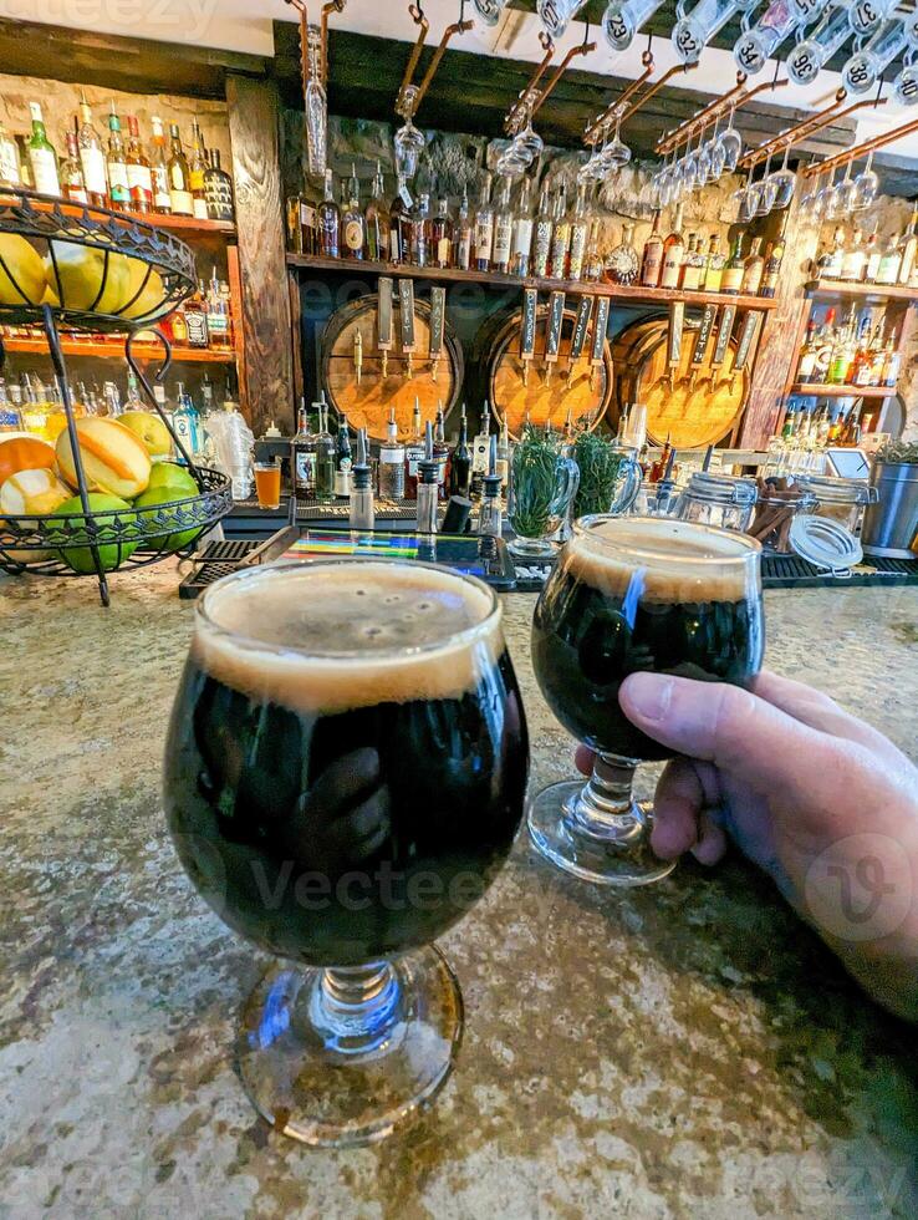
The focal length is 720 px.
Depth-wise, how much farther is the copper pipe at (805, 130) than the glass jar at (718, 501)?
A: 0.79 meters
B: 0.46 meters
A
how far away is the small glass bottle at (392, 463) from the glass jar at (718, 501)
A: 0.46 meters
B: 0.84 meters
B
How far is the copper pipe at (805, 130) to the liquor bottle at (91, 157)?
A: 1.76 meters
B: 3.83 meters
A
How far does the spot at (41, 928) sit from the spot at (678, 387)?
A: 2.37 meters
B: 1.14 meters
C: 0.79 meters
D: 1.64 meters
A
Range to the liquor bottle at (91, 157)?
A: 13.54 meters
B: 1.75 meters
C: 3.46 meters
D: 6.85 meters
B
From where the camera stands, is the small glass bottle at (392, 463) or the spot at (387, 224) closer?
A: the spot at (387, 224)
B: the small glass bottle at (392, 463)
B
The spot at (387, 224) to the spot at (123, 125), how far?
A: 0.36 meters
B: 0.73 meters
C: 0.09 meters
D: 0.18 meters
B
